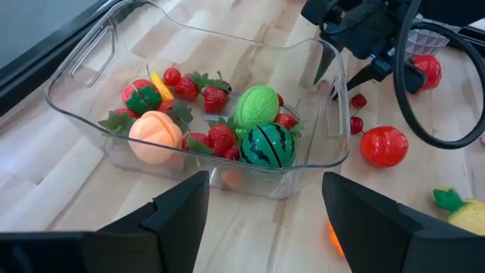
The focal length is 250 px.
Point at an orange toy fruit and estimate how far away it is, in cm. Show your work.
Pixel: (384, 144)
Opposite edges: (384, 126), (384, 167)
Apparent size = 167 - 126 = 41 px
True size ≈ 5.2 cm
Depth = focal length · true size / apparent size = 250 · 5.2 / 41 = 31.7 cm
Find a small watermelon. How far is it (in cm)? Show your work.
Pixel: (267, 149)
Opposite edges: (240, 145), (294, 145)
Apparent size = 294 - 240 = 54 px
True size ≈ 5.6 cm
Depth = focal length · true size / apparent size = 250 · 5.6 / 54 = 25.9 cm
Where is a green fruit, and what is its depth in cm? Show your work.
Pixel: (258, 103)
Opposite edges: (236, 106), (278, 106)
Apparent size = 278 - 236 = 42 px
True size ≈ 5.2 cm
Depth = focal length · true size / apparent size = 250 · 5.2 / 42 = 31.0 cm
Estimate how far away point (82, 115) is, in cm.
30.2
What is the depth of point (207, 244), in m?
0.245
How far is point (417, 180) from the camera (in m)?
0.323
